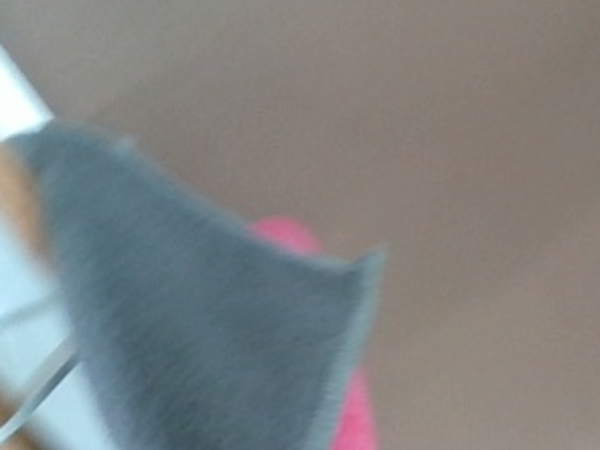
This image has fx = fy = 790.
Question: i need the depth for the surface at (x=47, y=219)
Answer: 26.9 centimeters.

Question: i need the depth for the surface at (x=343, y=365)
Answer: 16.6 centimeters.

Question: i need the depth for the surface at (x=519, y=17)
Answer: 40.6 centimeters.

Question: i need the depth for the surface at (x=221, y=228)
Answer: 23.3 centimeters.

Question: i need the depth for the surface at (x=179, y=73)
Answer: 34.9 centimeters.

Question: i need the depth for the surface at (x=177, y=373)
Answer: 17.4 centimeters.

